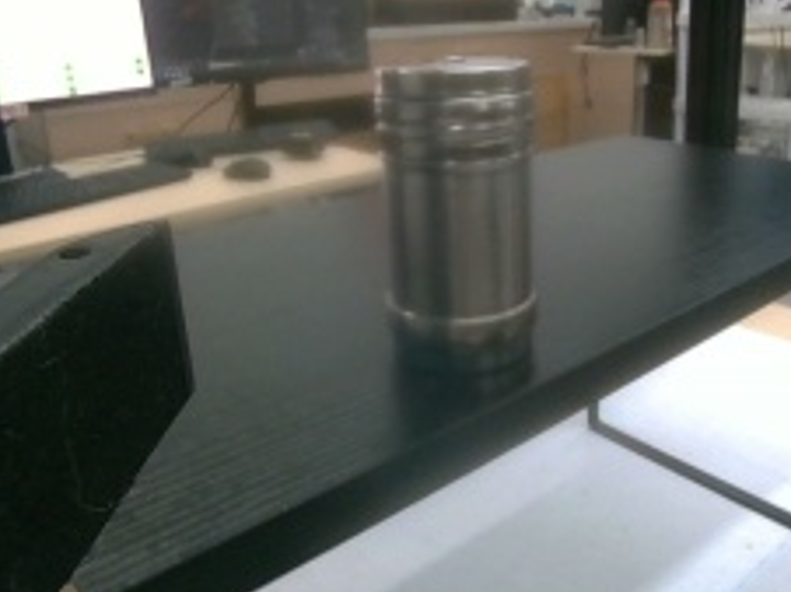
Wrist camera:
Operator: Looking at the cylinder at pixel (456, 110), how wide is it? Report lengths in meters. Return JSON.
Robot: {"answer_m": 0.036}
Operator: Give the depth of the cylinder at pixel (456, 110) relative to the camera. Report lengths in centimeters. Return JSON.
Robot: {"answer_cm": 18.3}
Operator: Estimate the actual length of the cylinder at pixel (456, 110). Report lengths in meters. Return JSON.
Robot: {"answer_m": 0.080}
